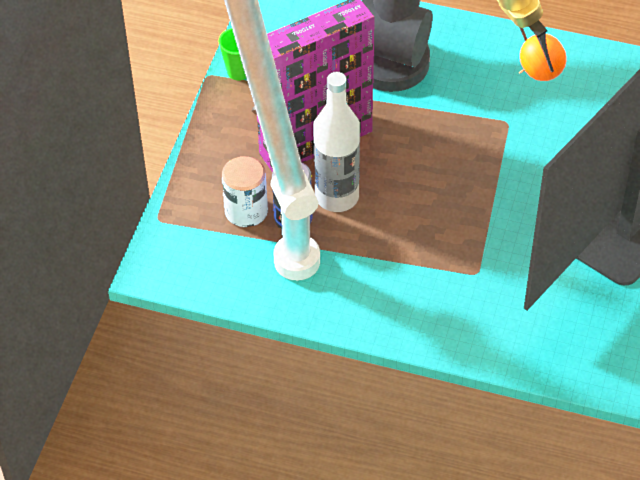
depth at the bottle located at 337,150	2.9 m
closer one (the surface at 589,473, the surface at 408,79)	The surface at 408,79
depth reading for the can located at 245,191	2.9 m
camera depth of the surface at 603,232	3.0 m
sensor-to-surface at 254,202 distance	3.0 m
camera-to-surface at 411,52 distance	3.1 m
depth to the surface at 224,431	3.8 m
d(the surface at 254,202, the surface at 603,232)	0.6 m
